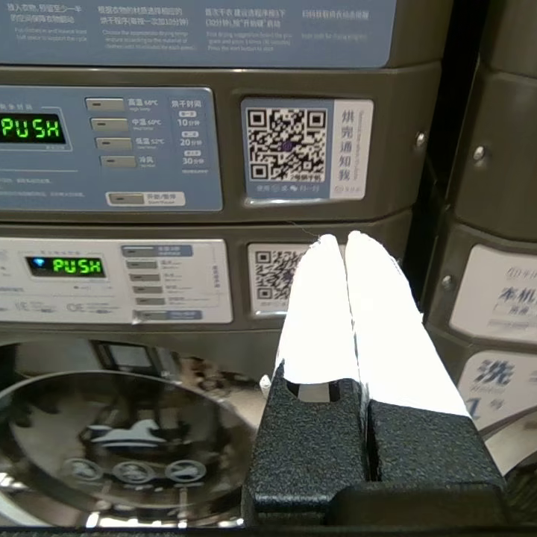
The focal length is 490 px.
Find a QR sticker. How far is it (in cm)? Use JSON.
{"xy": [286, 129], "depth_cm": 37.3}
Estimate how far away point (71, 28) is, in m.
0.321
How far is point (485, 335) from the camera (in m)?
0.488
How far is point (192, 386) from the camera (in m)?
0.578
